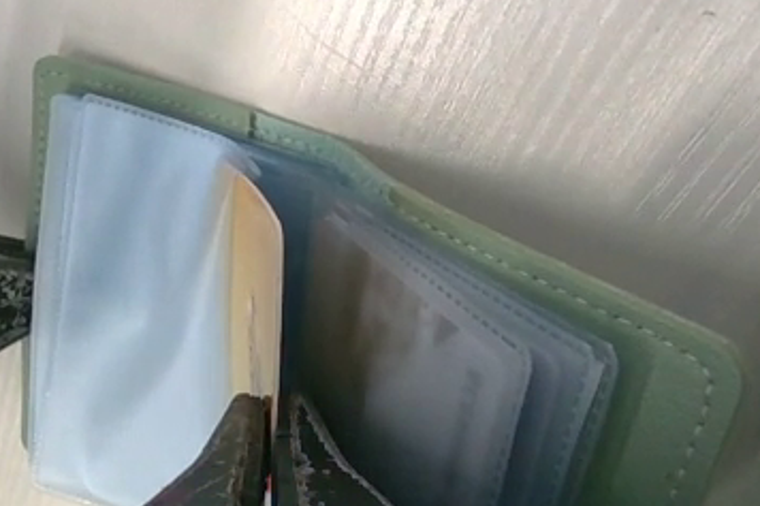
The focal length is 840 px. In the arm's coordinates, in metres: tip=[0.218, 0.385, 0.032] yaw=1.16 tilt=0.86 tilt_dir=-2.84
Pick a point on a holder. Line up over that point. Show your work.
Holder: pixel (660, 419)
Spot straight below the gripper: (341, 375)
Gap right in the image ≈ 0.062 m
Gap up in the image ≈ 0.011 m, after correcting for the viewing angle (in raw pixels, the point is below the landing spot)
Image right, in the arm's axes = (cos(yaw), sin(yaw)) = (cos(1.16), sin(1.16)) = (0.399, 0.917)
Image up, in the arm's axes = (-sin(yaw), cos(yaw)) = (-0.917, 0.399)
Move = gap right · image right + gap up · image up = 0.062 · (0.399, 0.917) + 0.011 · (-0.917, 0.399) = (0.015, 0.061) m
Target = tip + move = (0.218, 0.385) + (0.015, 0.061) = (0.233, 0.446) m
Distance to move = √(0.015² + 0.061²) = 0.063 m
Lined up to begin with (within 0.02 m)? 0.063 ≥ 0.02, so no
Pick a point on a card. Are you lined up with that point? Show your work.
Card: pixel (250, 278)
Spot straight below the gripper: (341, 375)
Gap right in the image ≈ -0.010 m
Gap up in the image ≈ 0.022 m
Image right, in the arm's axes = (cos(yaw), sin(yaw)) = (cos(1.16), sin(1.16)) = (0.399, 0.917)
Image up, in the arm's axes = (-sin(yaw), cos(yaw)) = (-0.917, 0.399)
Move = gap right · image right + gap up · image up = -0.010 · (0.399, 0.917) + 0.022 · (-0.917, 0.399) = (-0.024, 0.000) m
Target = tip + move = (0.218, 0.385) + (-0.024, 0.000) = (0.194, 0.385) m
Distance to move = √((-0.024)² + 0.000²) = 0.024 m
Lined up (within 0.02 m)? 0.024 ≥ 0.02, so no
